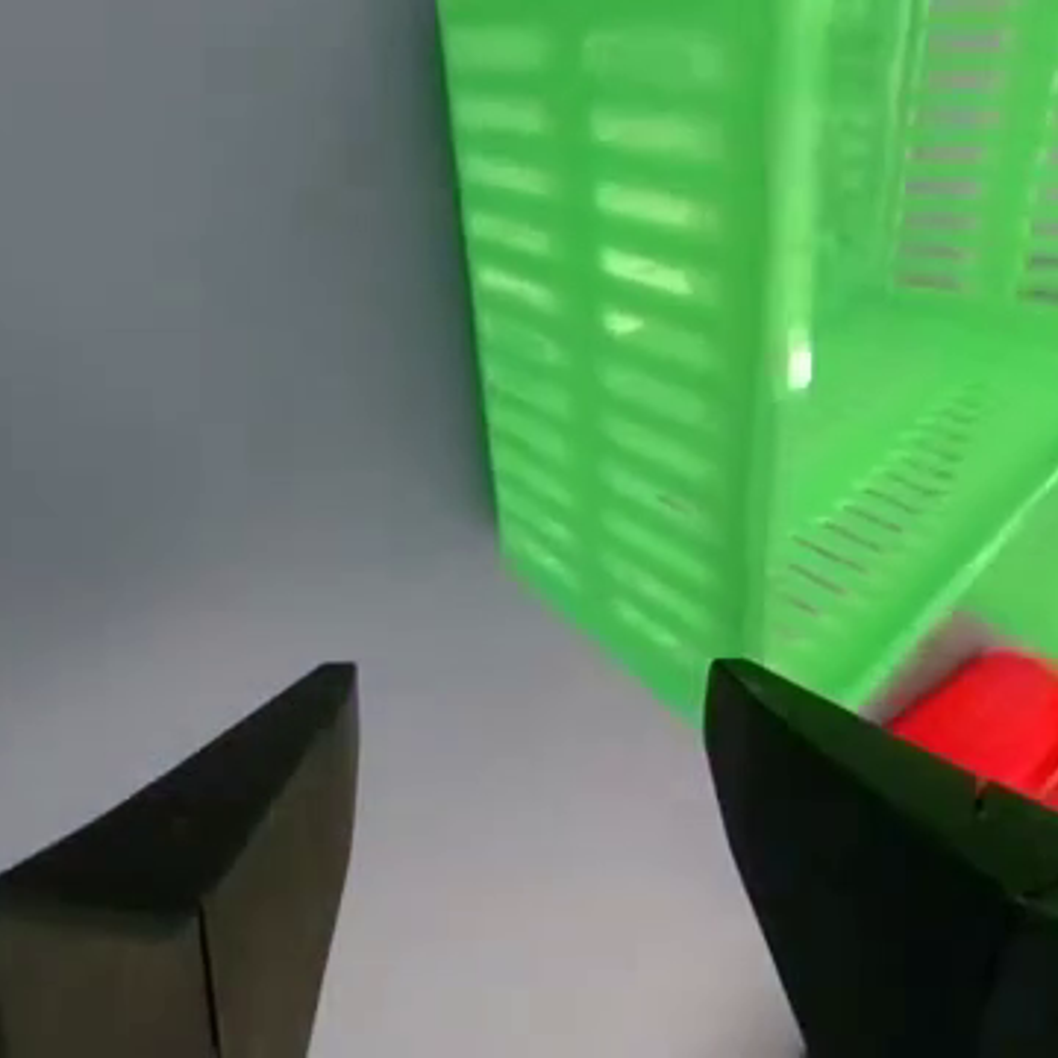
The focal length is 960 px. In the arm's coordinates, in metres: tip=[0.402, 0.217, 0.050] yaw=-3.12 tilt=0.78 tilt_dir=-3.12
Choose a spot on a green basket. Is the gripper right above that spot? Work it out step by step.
Green basket: pixel (692, 283)
Going straight down, the gripper lands at: (272, 562)
Gap right in the image: about 0.032 m
Gap up in the image: about 0.042 m
Image right, in the arm's axes = (cos(yaw), sin(yaw)) = (cos(-3.12), sin(-3.12)) = (-1.000, -0.022)
Image up, in the arm's axes = (-sin(yaw), cos(yaw)) = (0.022, -1.000)
Move = gap right * image right + gap up * image up = 0.032 * (-1.000, -0.022) + 0.042 * (0.022, -1.000) = (-0.031, -0.043) m
Target = tip + move = (0.402, 0.217) + (-0.031, -0.043) = (0.371, 0.174) m
Length of the move = sqrt((-0.031)^2 + (-0.043)^2) = 0.053 m
Lined up (within 0.02 m)? 0.053 >= 0.02, so no
